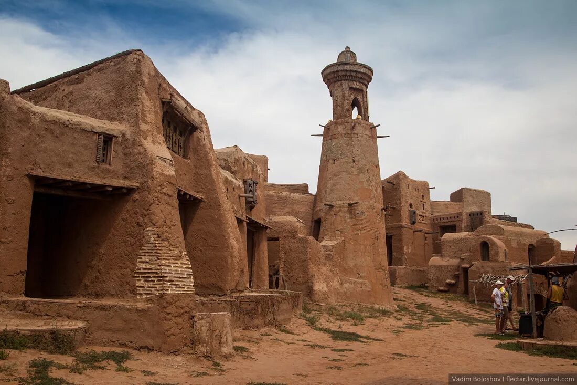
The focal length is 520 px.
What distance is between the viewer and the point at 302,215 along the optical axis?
25.8m

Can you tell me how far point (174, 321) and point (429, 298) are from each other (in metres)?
19.9

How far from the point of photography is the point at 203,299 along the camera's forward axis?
1052cm

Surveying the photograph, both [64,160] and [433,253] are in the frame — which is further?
[433,253]

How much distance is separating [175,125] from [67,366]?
7393mm

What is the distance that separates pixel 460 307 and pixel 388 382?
671 inches

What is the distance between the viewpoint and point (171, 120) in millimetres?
13141

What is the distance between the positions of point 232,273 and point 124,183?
4.34 m

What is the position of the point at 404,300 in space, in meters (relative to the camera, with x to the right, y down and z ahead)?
(5.64, 5.26, 25.56)

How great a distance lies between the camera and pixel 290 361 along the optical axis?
32.9 ft

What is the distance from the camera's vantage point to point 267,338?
11852 millimetres

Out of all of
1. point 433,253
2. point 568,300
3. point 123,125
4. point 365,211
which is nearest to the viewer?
point 123,125

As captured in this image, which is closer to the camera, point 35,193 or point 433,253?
point 35,193

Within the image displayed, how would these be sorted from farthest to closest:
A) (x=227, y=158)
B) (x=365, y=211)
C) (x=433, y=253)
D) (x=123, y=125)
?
(x=433, y=253) → (x=365, y=211) → (x=227, y=158) → (x=123, y=125)

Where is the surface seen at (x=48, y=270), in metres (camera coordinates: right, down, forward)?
(-5.15, 1.68, 11.25)

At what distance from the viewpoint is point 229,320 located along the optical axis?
9625 mm

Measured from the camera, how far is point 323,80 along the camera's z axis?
89.5 feet

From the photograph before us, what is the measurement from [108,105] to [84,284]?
373cm

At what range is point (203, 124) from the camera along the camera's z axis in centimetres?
1465

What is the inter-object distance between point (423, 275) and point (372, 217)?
10090mm

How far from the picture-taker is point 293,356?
1055 centimetres

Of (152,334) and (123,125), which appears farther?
(123,125)

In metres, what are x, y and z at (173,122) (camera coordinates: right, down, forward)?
(-2.91, -1.78, 13.26)
